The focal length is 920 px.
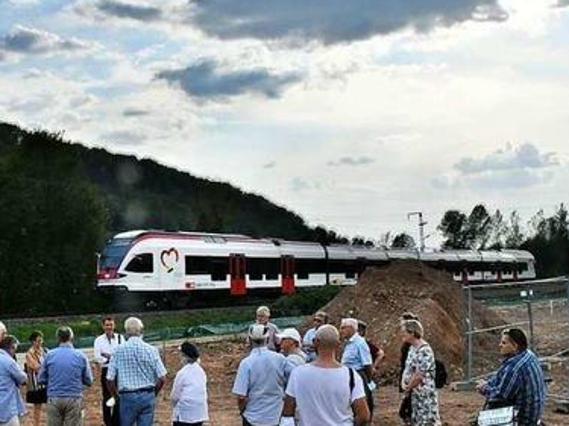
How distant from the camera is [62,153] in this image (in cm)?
4809

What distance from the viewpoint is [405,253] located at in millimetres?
52757

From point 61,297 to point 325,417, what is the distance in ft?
133

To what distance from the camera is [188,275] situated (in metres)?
37.1

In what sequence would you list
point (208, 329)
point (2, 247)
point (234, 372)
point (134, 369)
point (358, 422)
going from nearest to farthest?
1. point (358, 422)
2. point (134, 369)
3. point (234, 372)
4. point (208, 329)
5. point (2, 247)

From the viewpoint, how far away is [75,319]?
107ft

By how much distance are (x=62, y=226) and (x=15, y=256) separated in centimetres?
302

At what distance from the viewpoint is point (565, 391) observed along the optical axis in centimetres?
1712

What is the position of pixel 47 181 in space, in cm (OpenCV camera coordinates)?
(-1222, -165, 4704)

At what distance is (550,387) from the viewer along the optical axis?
17.5 meters

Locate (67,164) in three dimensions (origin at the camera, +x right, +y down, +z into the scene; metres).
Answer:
(-11.45, -2.56, 48.13)

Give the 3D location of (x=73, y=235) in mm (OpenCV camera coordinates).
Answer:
(-10798, 1167, 46695)

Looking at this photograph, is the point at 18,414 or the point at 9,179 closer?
the point at 18,414

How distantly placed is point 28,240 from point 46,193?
9.47ft

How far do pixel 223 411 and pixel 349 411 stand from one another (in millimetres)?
10320

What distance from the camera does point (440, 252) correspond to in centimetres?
5525

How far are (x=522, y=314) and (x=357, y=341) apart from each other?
27318mm

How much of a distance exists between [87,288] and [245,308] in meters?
12.1

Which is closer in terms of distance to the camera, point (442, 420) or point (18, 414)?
point (18, 414)

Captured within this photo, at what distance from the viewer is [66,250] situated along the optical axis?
150 ft

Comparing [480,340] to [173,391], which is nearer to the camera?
[173,391]

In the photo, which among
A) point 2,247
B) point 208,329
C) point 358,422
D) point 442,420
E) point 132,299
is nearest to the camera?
point 358,422

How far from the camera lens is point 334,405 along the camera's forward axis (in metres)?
6.61
